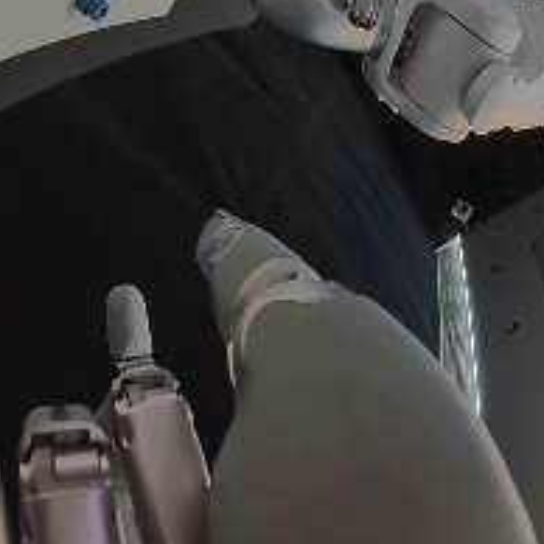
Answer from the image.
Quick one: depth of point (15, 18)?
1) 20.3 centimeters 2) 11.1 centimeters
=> 1)
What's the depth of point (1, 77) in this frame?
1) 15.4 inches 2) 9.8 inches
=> 2)
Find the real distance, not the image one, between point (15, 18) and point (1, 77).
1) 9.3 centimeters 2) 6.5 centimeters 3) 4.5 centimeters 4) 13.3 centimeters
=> 2)
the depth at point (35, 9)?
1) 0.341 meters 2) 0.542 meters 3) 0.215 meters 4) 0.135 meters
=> 3)
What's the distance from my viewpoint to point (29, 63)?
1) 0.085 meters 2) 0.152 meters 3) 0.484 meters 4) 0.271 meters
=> 4)
